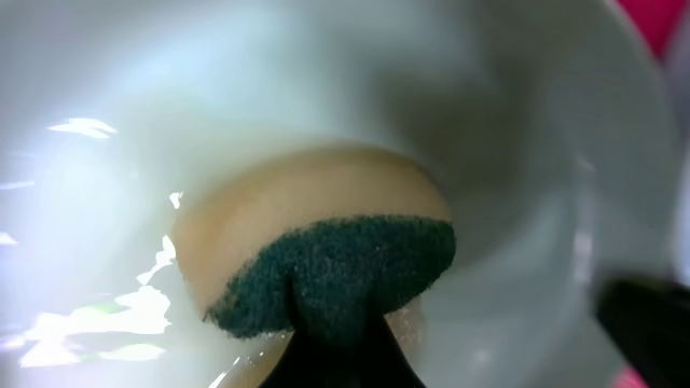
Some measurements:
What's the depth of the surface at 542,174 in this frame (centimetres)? 9.8 centimetres
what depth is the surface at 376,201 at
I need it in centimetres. 8.8 centimetres
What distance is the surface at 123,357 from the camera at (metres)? 0.089 metres
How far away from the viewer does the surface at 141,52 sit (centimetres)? 6.5 centimetres
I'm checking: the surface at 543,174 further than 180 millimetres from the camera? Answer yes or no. no
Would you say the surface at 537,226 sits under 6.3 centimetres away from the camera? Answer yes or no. no
